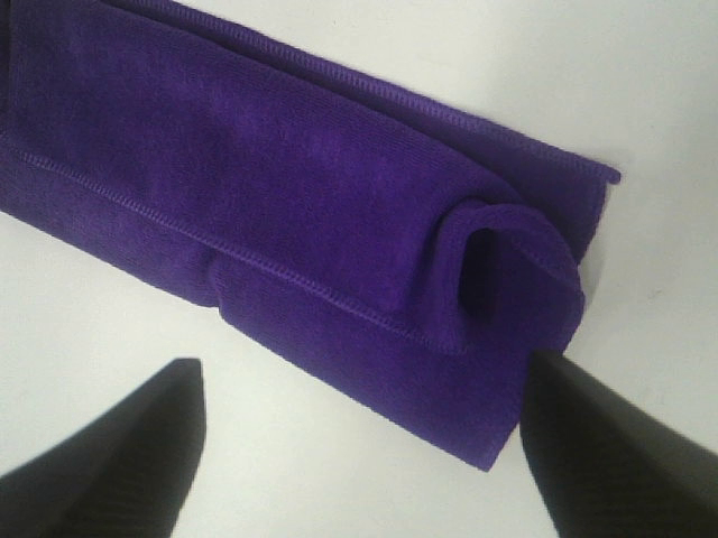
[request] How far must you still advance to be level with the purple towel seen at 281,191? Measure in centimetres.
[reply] Approx. 14.7 cm
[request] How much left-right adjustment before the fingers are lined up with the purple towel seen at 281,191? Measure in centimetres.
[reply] 3.3 cm to the left
